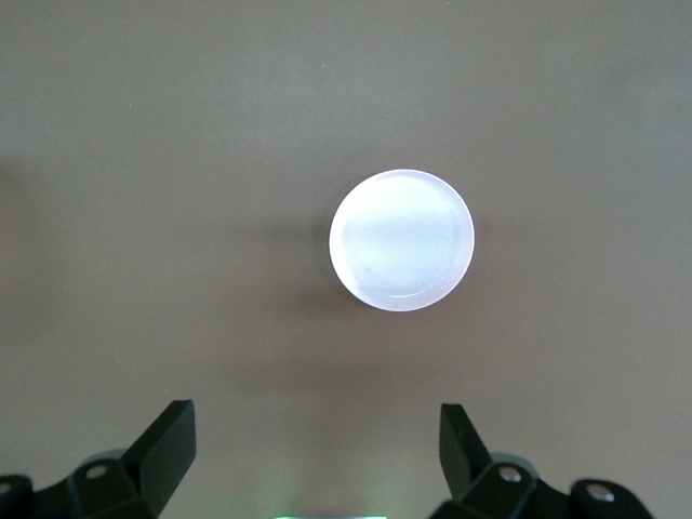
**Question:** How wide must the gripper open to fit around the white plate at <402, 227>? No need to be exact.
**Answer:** 18 centimeters

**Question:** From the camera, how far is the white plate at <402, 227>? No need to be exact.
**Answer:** 54 centimeters

